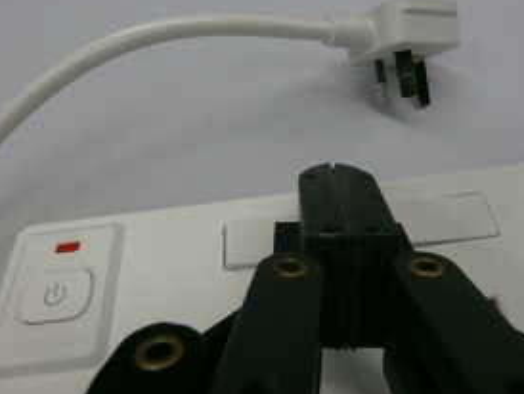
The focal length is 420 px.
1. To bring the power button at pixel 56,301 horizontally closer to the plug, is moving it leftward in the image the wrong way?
yes
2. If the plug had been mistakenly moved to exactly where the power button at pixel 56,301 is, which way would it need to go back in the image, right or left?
right
